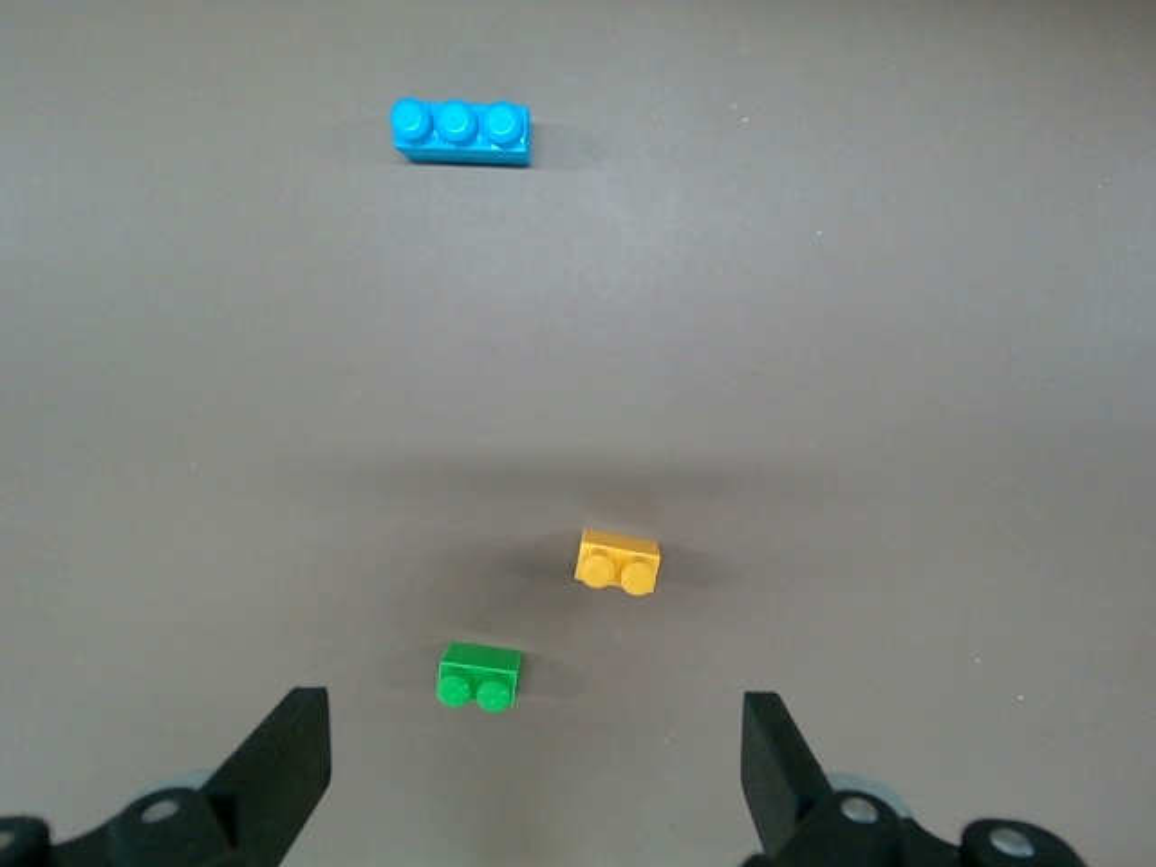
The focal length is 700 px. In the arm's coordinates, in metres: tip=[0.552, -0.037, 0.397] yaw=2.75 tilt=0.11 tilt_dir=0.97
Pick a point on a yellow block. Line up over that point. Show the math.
Yellow block: at (611, 560)
Where the gripper would land: (582, 421)
Gap right in the picture ≈ 0.020 m
Gap up in the picture ≈ -0.102 m
Picture right, in the arm's axes = (cos(yaw), sin(yaw)) = (cos(2.75), sin(2.75)) = (-0.924, 0.382)
Picture up, in the arm's axes = (-sin(yaw), cos(yaw)) = (-0.382, -0.924)
Move = gap right × picture right + gap up × picture up = 0.020 × (-0.924, 0.382) + (-0.102) × (-0.382, -0.924) = (0.020, 0.102) m
Target = tip + move = (0.552, -0.037) + (0.020, 0.102) = (0.572, 0.065) m
Distance to move = √(0.020² + 0.102²) = 0.104 m
Lined up to begin with (within 0.02 m)? 0.104 ≥ 0.02, so no
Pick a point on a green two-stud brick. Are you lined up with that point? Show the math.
Green two-stud brick: at (475, 672)
Where the gripper would land: (582, 421)
Gap right in the picture ≈ -0.089 m
Gap up in the picture ≈ -0.194 m
Picture right, in the arm's axes = (cos(yaw), sin(yaw)) = (cos(2.75), sin(2.75)) = (-0.924, 0.382)
Picture up, in the arm's axes = (-sin(yaw), cos(yaw)) = (-0.382, -0.924)
Move = gap right × picture right + gap up × picture up = -0.089 × (-0.924, 0.382) + (-0.194) × (-0.382, -0.924) = (0.156, 0.145) m
Target = tip + move = (0.552, -0.037) + (0.156, 0.145) = (0.708, 0.108) m
Distance to move = √(0.156² + 0.145²) = 0.213 m
Lined up (within 0.02 m)? 0.213 ≥ 0.02, so no
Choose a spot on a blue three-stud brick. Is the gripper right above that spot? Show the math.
Blue three-stud brick: at (456, 130)
Where the gripper would land: (582, 421)
Gap right in the picture ≈ -0.081 m
Gap up in the picture ≈ 0.211 m
Picture right, in the arm's axes = (cos(yaw), sin(yaw)) = (cos(2.75), sin(2.75)) = (-0.924, 0.382)
Picture up, in the arm's axes = (-sin(yaw), cos(yaw)) = (-0.382, -0.924)
Move = gap right × picture right + gap up × picture up = -0.081 × (-0.924, 0.382) + 0.211 × (-0.382, -0.924) = (-0.006, -0.226) m
Target = tip + move = (0.552, -0.037) + (-0.006, -0.226) = (0.546, -0.263) m
Distance to move = √((-0.006)² + (-0.226)²) = 0.226 m
Lined up (within 0.02 m)? 0.226 ≥ 0.02, so no
